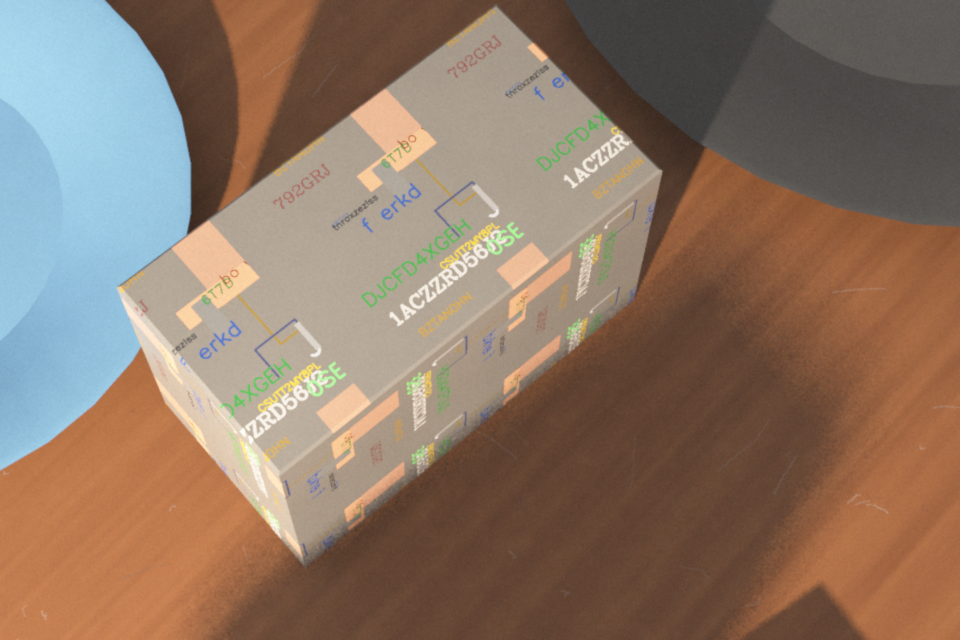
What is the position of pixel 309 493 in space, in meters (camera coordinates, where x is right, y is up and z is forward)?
(-0.041, -0.042, 0.466)

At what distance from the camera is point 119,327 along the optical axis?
0.52 meters

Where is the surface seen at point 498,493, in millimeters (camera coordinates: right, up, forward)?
(5, -47, 525)

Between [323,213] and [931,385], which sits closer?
[323,213]

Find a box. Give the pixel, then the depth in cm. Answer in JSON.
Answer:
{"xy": [396, 281], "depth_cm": 45.7}

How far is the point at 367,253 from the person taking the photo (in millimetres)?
459

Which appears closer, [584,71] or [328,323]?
[328,323]

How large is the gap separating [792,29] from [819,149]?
4.7cm

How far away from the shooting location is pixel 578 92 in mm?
476

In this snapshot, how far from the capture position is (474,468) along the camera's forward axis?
1.731 ft

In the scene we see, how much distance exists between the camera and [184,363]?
1.472ft

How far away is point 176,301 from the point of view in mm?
454

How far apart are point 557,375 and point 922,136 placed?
128 mm

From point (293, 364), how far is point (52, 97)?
15.7 centimetres

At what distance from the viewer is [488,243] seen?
46.1 cm

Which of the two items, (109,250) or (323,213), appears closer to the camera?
(323,213)

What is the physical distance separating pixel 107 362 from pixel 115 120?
76mm

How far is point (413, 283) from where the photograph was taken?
0.46 meters
